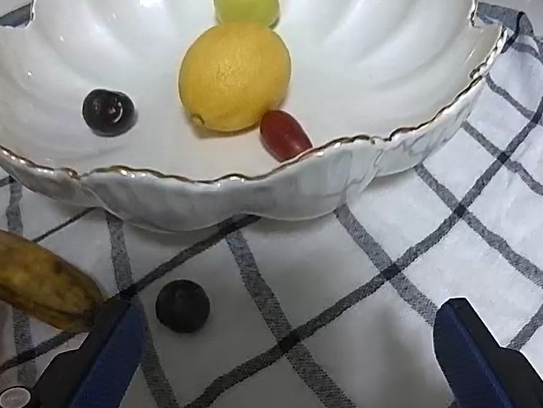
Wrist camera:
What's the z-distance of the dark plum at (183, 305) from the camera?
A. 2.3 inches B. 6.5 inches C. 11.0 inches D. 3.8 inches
B. 6.5 inches
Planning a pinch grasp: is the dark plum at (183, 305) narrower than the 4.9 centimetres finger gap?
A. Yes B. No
A. Yes
